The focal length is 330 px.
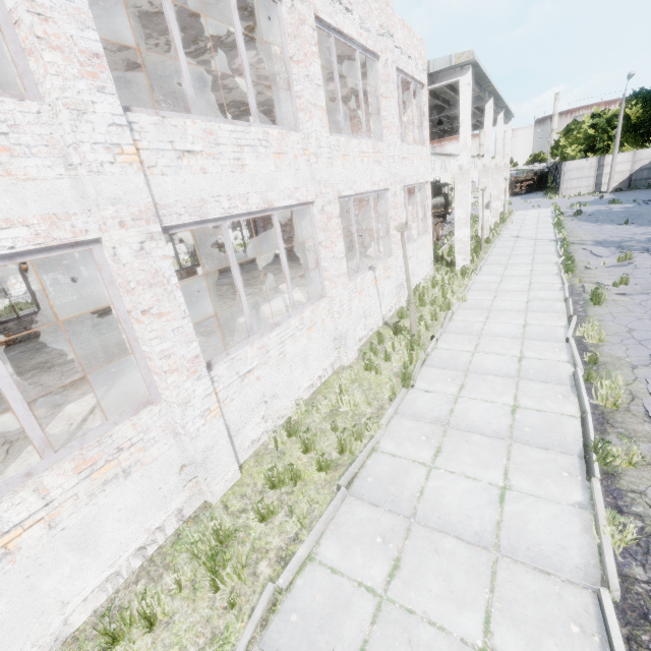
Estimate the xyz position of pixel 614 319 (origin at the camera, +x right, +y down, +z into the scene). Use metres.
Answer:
(7.65, -0.15, 8.60)

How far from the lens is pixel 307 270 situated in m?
14.9

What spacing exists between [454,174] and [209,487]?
14.8 meters

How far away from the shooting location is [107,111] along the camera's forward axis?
3467mm

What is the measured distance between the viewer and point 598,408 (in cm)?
571

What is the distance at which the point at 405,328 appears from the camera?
9555mm

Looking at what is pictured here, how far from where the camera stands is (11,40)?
304 centimetres

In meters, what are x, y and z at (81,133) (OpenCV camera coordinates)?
(-2.46, -1.94, 3.29)

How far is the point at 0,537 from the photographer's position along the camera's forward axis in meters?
3.14

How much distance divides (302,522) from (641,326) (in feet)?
30.6

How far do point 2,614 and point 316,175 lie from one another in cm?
767

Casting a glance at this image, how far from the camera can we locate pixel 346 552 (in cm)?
407

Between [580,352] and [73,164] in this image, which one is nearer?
[73,164]

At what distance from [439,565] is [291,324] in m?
4.53

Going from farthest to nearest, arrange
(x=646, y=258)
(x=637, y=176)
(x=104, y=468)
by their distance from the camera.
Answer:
(x=637, y=176) > (x=646, y=258) > (x=104, y=468)

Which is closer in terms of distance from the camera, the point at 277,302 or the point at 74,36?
the point at 74,36

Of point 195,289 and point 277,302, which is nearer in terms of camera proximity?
point 277,302

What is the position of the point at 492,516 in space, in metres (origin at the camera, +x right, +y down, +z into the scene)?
(2.17, 2.47, 4.22)

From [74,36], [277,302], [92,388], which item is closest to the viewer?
[74,36]

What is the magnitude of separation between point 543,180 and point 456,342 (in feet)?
184

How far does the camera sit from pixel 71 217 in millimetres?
3434

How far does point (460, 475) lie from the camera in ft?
16.0

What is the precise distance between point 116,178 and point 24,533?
381 cm
